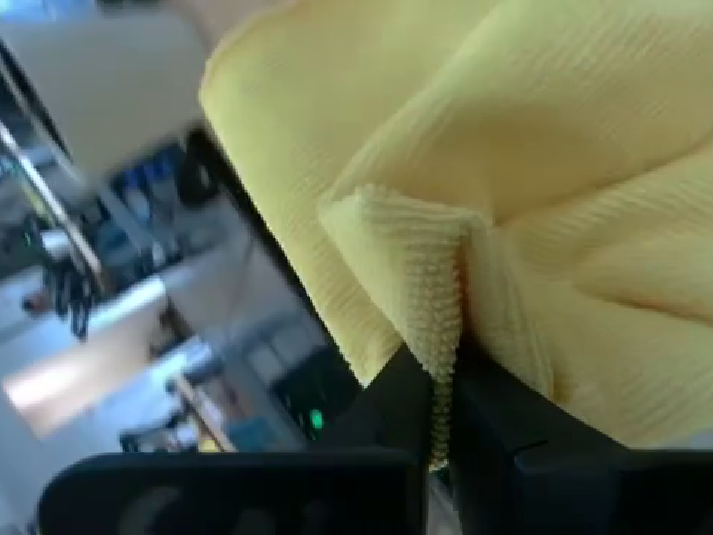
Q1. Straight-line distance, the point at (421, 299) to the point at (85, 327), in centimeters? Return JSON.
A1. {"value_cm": 389}

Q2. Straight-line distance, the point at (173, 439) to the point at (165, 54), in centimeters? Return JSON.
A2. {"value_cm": 342}

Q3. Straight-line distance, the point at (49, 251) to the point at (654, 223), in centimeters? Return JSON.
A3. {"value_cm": 354}

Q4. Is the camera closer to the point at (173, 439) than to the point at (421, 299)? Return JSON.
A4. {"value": false}

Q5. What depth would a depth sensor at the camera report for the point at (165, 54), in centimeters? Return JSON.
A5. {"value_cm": 40}

